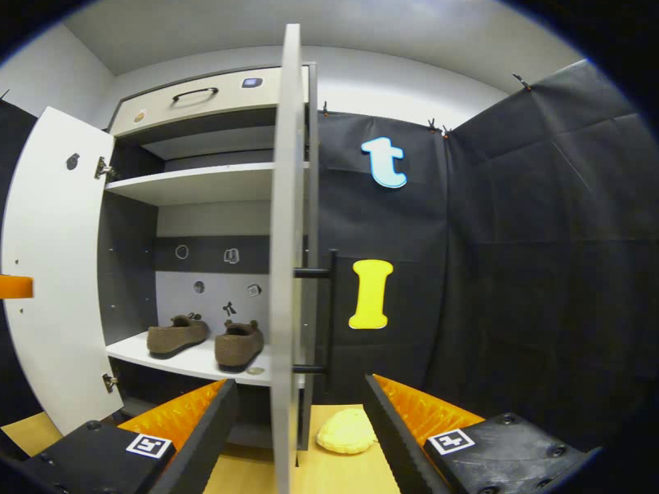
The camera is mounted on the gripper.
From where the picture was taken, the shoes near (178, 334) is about 496 millimeters away.
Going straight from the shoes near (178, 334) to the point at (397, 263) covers 826 millimeters.
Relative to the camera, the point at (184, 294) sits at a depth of 691 millimeters.
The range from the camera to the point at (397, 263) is 1024 millimeters.
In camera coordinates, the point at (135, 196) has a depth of 565 millimeters.
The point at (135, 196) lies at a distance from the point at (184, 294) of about 367 millimeters.
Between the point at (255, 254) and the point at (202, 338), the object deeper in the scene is the point at (255, 254).
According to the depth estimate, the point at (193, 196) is 640 millimeters from the camera.
